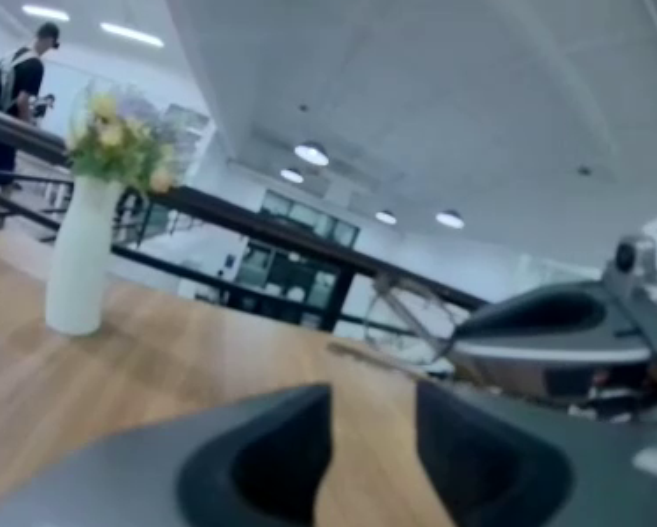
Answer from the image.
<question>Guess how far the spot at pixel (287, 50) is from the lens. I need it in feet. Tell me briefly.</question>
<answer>10.1 feet.</answer>
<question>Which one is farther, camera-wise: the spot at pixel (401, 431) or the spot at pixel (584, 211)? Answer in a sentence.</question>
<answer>The spot at pixel (584, 211) is further away.</answer>
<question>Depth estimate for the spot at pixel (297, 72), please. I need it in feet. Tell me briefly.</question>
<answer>11.3 feet or so.</answer>
